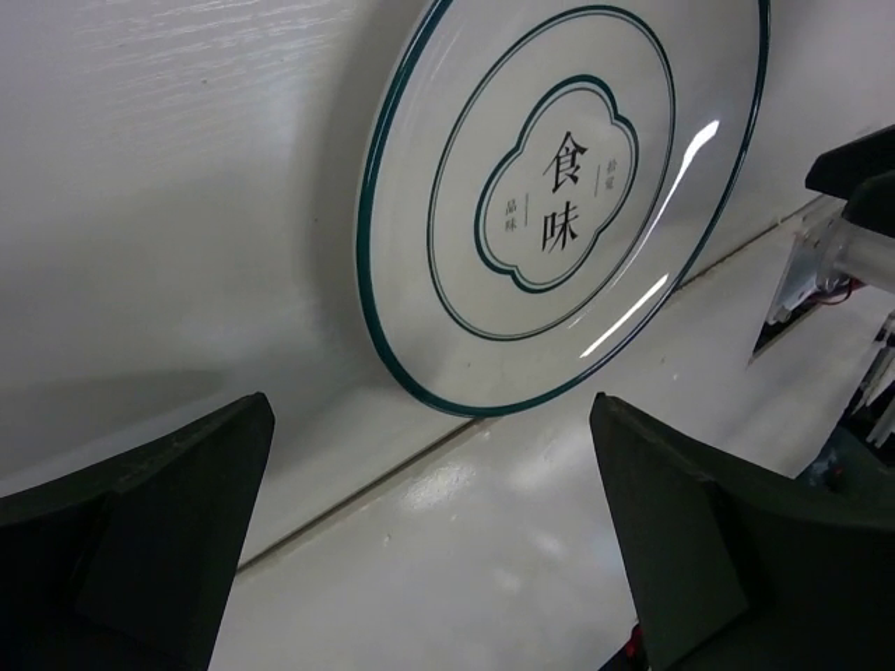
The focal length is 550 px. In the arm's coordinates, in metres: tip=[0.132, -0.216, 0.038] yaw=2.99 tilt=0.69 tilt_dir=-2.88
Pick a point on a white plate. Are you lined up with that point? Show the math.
White plate: at (557, 147)
Going straight down, the gripper lands at: (371, 351)
Error right in the picture ~ 0.077 m
Error up in the picture ~ 0.047 m
Picture right, in the arm's axes = (cos(yaw), sin(yaw)) = (cos(2.99), sin(2.99)) = (-0.989, 0.151)
Picture up, in the arm's axes = (-sin(yaw), cos(yaw)) = (-0.151, -0.989)
Move = error right * picture right + error up * picture up = 0.077 * (-0.989, 0.151) + 0.047 * (-0.151, -0.989) = (-0.083, -0.035) m
New position = tip + move = (0.132, -0.216) + (-0.083, -0.035) = (0.049, -0.251) m
Length of the move = sqrt((-0.083)**2 + (-0.035)**2) = 0.090 m
Lined up (within 0.02 m)? 0.090 >= 0.02, so no
